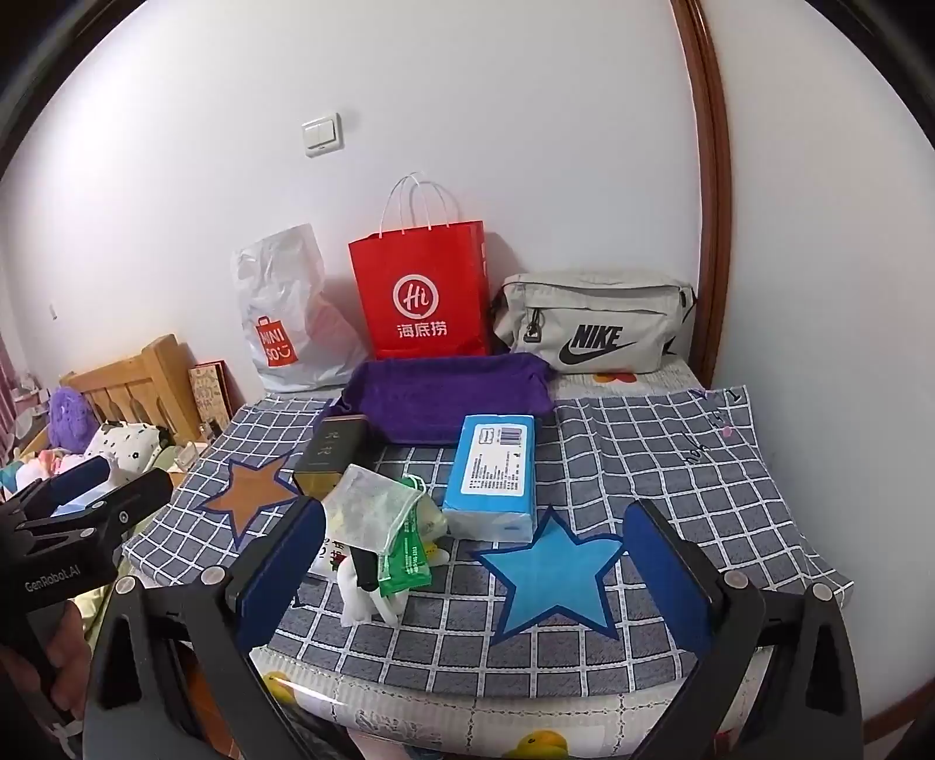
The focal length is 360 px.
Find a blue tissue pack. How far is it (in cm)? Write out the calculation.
Position in the image: (491, 484)
Edge pixels: (449, 477), (534, 479)
Apparent size = √((534 - 449)² + (479 - 477)²) = 85 px
True size ≈ 9.0 cm
Distance from the camera = focal length · true size / apparent size = 360 · 9.0 / 85 = 38.1 cm
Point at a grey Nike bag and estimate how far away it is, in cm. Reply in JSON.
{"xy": [579, 320], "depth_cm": 60.1}
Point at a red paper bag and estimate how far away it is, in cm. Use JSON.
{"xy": [420, 278], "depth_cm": 60.7}
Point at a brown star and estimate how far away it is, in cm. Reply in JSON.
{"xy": [255, 489], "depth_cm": 45.4}
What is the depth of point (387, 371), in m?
0.675
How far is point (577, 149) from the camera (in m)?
0.558
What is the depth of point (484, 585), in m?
0.321
